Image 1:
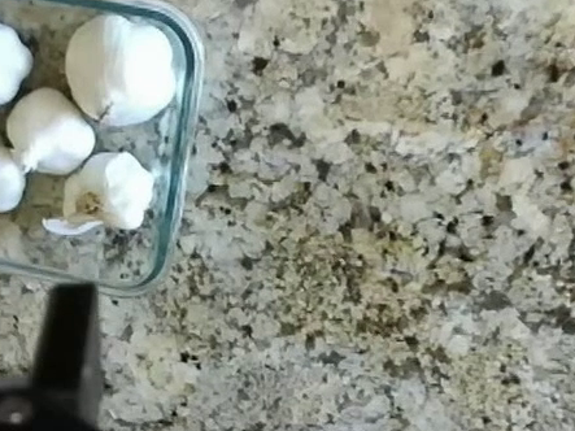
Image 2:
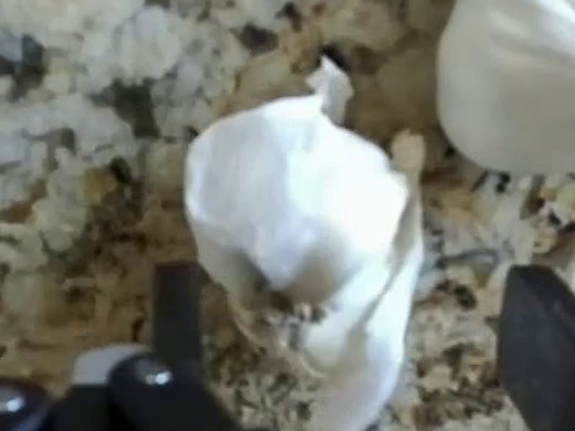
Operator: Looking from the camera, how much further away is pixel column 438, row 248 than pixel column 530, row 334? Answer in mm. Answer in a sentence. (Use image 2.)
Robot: Seen from the camera, pixel column 438, row 248 lies further off than pixel column 530, row 334 by about 49 millimeters.
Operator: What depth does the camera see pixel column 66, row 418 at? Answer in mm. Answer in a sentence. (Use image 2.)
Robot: Pixel column 66, row 418 sits 118 millimeters from the camera.
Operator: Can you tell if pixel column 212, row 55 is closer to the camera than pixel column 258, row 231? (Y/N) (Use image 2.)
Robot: N.
